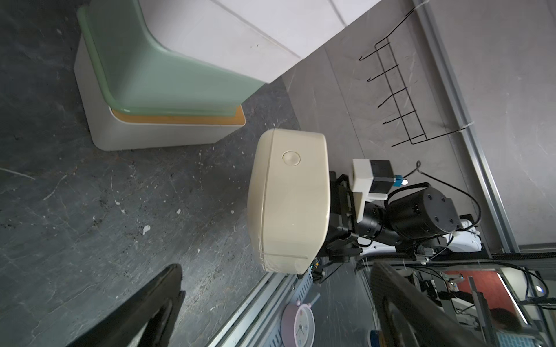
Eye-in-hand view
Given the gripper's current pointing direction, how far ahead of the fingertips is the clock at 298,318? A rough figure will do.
19 cm from the fingertips.

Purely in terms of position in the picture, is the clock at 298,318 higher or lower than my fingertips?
The clock at 298,318 is lower in the picture.

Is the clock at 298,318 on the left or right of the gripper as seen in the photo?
Right for the clock at 298,318.

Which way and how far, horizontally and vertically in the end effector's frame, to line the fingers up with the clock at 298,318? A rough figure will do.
You'd move 5 cm to the right and 41 cm down.

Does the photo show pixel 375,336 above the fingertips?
No.

